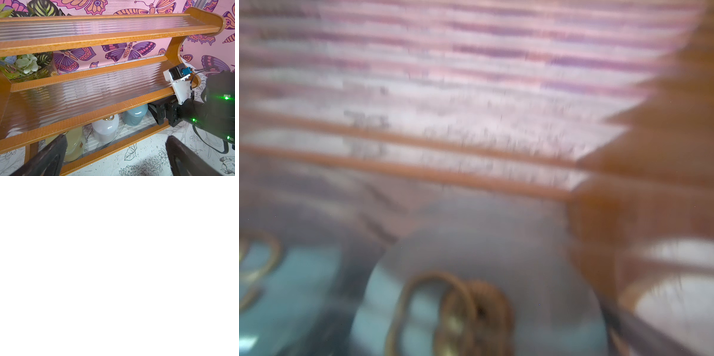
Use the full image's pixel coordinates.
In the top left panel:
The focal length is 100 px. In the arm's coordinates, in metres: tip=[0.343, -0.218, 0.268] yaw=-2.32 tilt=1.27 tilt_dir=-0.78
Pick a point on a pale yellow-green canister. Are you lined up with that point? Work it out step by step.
Pale yellow-green canister: pixel (74, 145)
Where the gripper would land if lowered straight down: (110, 164)
Gap right in the picture ≈ -0.080 m
Gap up in the picture ≈ 0.039 m
Picture right, in the arm's axes = (cos(yaw), sin(yaw)) = (cos(-2.32), sin(-2.32)) = (-0.681, -0.732)
Picture up, in the arm's axes = (-sin(yaw), cos(yaw)) = (0.732, -0.681)
Move = gap right × picture right + gap up × picture up = -0.080 × (-0.681, -0.732) + 0.039 × (0.732, -0.681) = (0.083, 0.032) m
Target = tip + move = (0.343, -0.218) + (0.083, 0.032) = (0.426, -0.186) m
Length of the move = √(0.083² + 0.032²) = 0.089 m
Lined up (within 0.02 m)? 0.089 ≥ 0.02, so no
